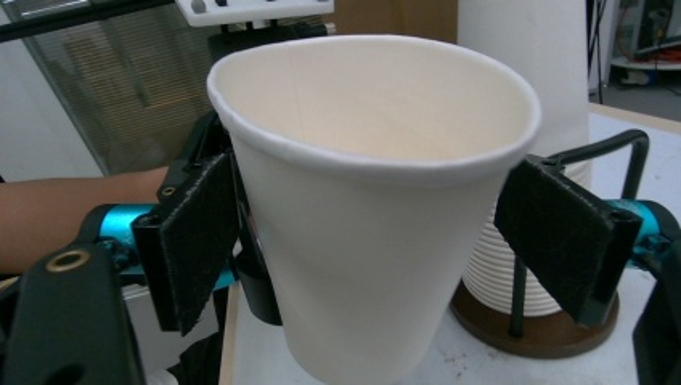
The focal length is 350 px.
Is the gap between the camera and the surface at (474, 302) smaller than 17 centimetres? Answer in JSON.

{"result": false}

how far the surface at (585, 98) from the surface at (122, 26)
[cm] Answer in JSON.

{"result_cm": 178.1}

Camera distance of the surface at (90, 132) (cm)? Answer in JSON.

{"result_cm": 165.6}

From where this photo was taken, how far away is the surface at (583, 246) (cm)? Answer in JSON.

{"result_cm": 6.7}

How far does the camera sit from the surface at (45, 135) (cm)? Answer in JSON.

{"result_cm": 163.9}

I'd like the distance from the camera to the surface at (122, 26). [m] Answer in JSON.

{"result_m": 1.462}

